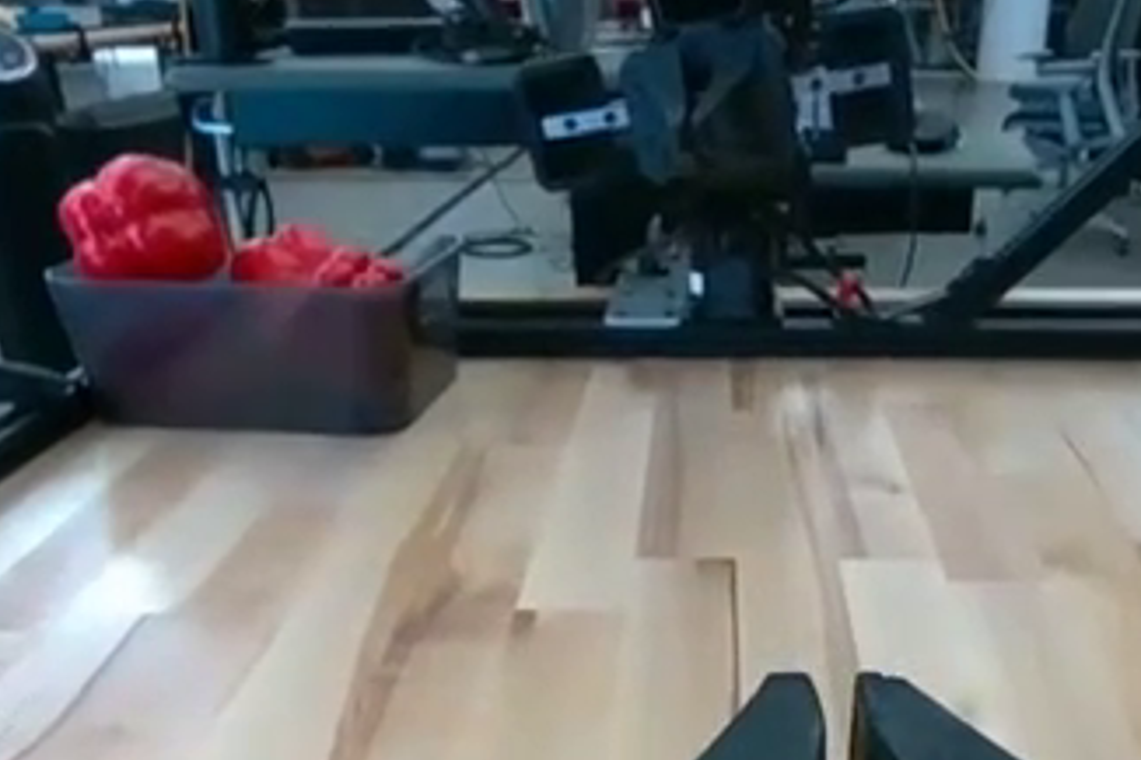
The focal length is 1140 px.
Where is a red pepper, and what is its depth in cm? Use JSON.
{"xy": [138, 215], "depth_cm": 57.5}
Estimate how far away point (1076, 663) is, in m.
0.412
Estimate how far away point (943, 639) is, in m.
0.427
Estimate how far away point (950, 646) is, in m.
0.424
